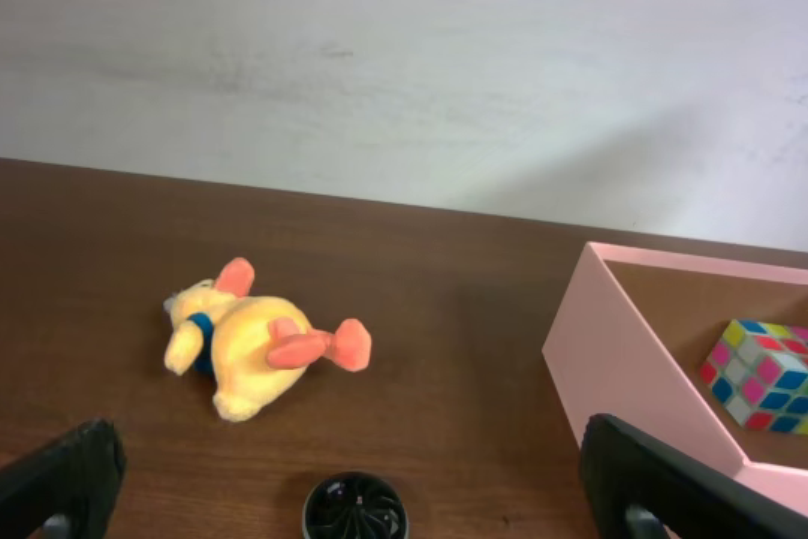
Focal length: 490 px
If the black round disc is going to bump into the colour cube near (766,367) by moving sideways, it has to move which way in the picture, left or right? Right.
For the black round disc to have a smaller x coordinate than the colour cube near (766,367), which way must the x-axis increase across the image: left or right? Right.
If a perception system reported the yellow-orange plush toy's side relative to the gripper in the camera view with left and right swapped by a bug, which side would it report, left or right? Right.
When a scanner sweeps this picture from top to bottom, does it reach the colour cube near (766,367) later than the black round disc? No.
